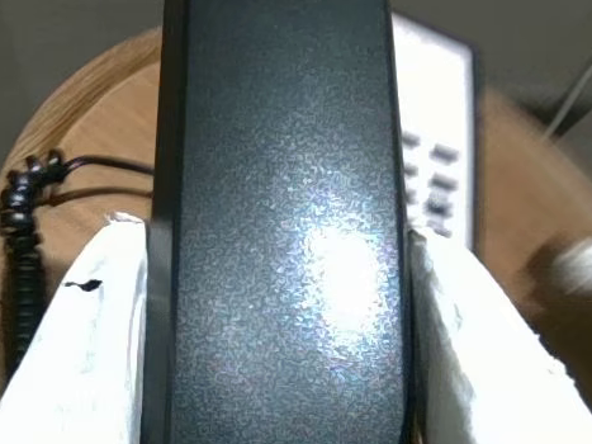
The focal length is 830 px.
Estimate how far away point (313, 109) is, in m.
0.12
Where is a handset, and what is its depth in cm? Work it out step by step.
Location: (271, 355)
Opposite edges: (154, 264), (403, 264)
Apparent span = 403 - 154 = 249 px
Physical span ≈ 3.5 cm
Depth = focal length · physical span / apparent span = 830 · 3.5 / 249 = 11.7 cm
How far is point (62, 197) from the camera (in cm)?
37.4
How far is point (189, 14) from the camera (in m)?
0.13
